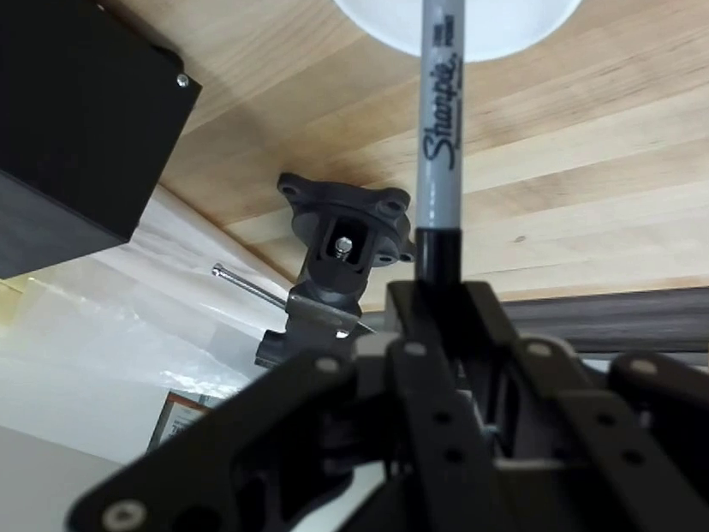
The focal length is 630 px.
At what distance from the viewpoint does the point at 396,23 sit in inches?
9.03

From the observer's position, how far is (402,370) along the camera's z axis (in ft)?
0.390

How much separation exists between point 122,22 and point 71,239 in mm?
157

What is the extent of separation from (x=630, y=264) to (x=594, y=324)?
241.1cm

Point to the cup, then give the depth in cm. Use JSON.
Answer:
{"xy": [522, 1], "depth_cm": 21.1}

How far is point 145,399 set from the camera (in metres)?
1.061

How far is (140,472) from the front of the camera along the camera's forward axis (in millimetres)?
90

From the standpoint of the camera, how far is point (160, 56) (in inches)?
16.81

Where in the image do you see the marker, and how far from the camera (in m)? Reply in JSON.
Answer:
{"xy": [440, 133], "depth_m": 0.160}

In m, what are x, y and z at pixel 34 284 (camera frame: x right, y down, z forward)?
(-0.398, 0.023, 0.766)

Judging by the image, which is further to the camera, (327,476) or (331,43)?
(331,43)

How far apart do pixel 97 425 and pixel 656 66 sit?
0.959 metres

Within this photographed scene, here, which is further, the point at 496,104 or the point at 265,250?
the point at 265,250

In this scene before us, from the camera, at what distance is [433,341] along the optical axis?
0.134 m

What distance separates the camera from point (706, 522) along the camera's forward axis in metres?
0.076

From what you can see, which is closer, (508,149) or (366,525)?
(366,525)

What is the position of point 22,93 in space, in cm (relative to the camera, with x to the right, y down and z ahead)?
(-19.5, -10.1, 36.0)

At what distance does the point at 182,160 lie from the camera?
0.592 meters

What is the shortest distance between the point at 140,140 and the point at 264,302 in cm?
40.8
